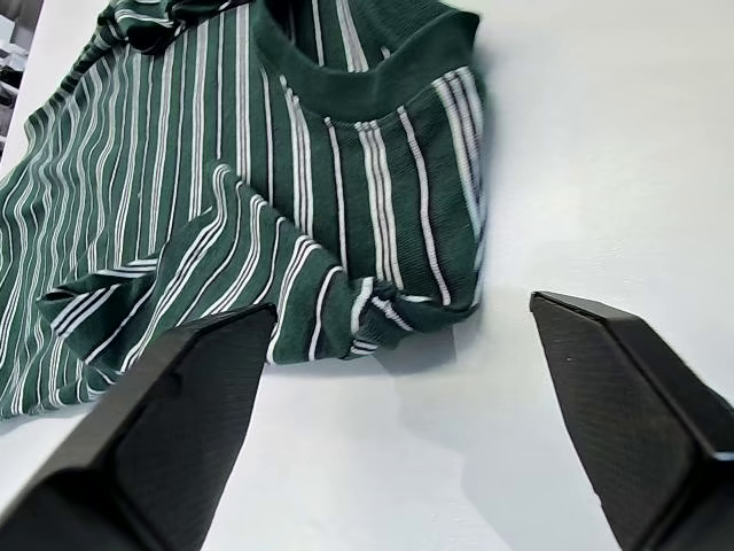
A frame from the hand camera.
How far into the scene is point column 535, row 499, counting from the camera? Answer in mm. 119 mm or so.
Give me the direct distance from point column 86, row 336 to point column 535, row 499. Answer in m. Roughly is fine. 0.26 m or so.
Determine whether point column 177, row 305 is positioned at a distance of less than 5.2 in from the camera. no
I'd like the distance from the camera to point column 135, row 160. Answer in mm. It's about 276 mm away.
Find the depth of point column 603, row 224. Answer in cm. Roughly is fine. 13 cm or so.
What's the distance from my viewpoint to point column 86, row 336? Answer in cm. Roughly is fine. Roughly 22 cm.
